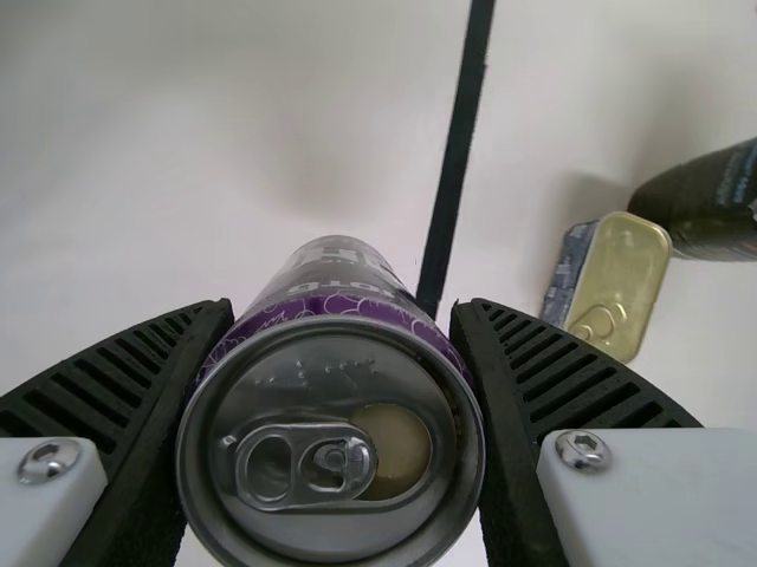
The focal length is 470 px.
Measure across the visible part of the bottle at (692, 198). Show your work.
Actual span ~ 6.4 cm
Opposite edges: (692, 161), (692, 258)
Span in the image = 258 - 161 = 97 px
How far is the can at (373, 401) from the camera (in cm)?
8.2
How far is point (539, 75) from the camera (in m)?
0.347
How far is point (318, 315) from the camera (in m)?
0.082
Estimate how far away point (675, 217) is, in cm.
30.0
